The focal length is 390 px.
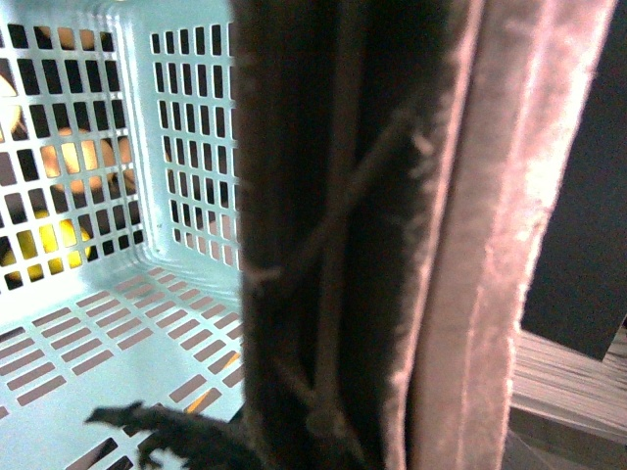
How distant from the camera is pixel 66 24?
0.259 metres

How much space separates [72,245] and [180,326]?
106mm

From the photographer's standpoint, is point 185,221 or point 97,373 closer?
point 97,373

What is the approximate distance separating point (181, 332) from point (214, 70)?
19.0cm

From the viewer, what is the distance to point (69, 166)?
11.36 inches

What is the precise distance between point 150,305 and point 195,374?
0.283ft

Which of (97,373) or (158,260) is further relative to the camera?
(158,260)

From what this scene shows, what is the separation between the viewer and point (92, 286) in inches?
12.50

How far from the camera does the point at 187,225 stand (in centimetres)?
34.9

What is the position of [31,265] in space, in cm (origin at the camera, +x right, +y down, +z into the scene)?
(-20.3, 1.8, 28.0)

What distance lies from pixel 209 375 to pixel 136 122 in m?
0.204

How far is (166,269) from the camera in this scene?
0.345 meters

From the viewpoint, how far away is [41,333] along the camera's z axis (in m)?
0.274

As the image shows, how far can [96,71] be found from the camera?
0.280 metres

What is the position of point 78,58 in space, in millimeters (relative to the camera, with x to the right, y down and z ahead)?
(-162, -126, 268)

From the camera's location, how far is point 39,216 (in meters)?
0.278
